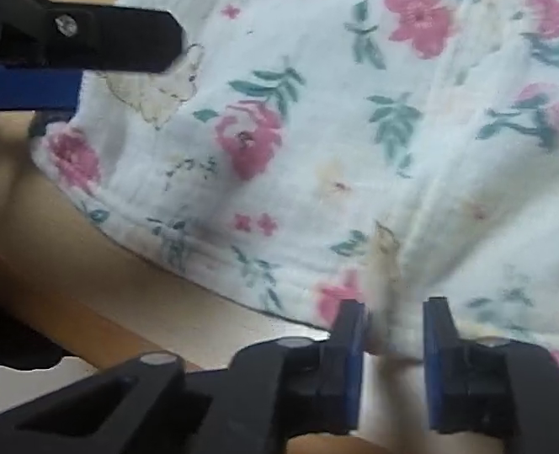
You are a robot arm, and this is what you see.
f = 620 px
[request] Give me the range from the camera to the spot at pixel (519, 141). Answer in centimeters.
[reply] 18.5 centimeters
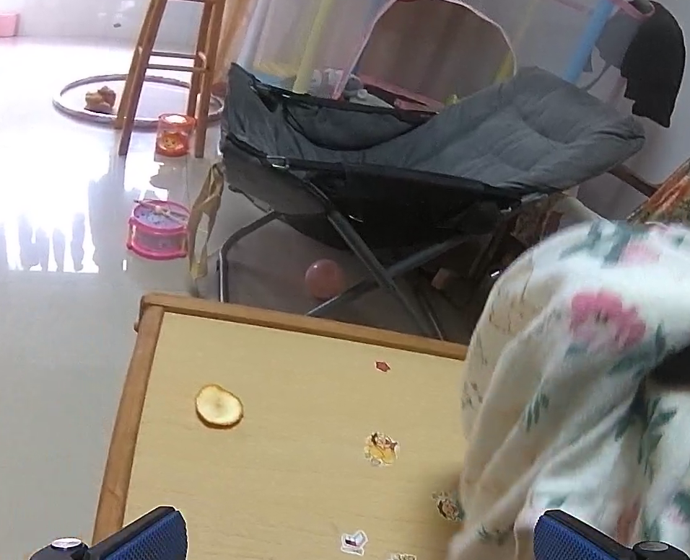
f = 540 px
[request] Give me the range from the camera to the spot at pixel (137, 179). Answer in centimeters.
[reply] 170.4 centimeters
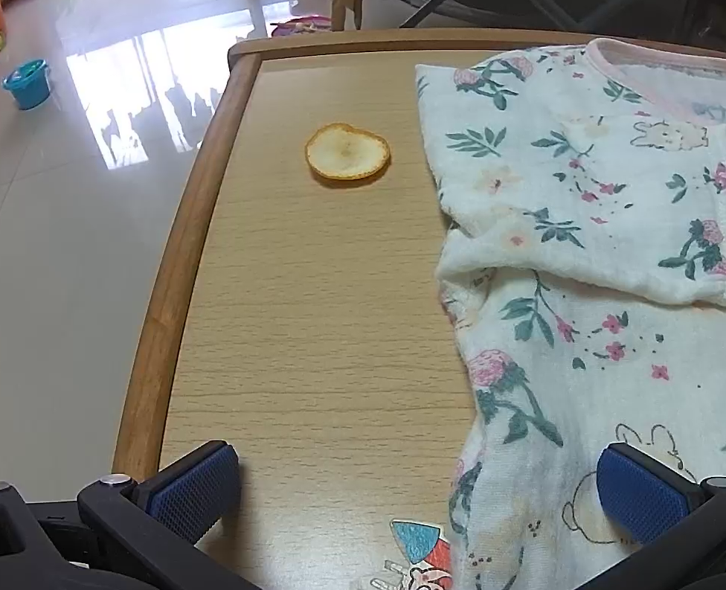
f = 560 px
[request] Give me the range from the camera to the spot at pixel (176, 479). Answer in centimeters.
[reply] 11.1 centimeters
